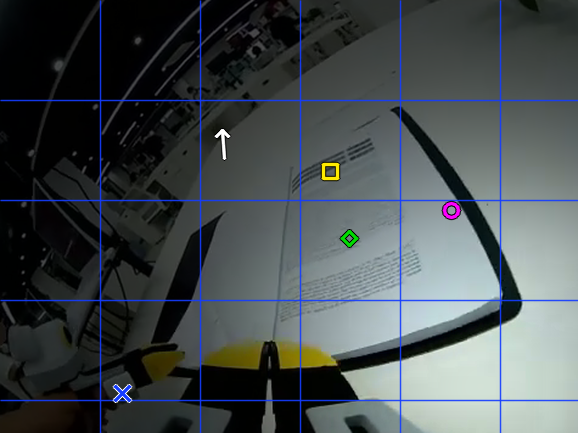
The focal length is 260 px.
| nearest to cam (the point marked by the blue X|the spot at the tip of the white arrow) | the point marked by the blue X |
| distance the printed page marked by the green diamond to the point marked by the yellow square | 4.7 inches |
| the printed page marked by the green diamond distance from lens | 9.1 inches |
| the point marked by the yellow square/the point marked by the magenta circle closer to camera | the point marked by the magenta circle |
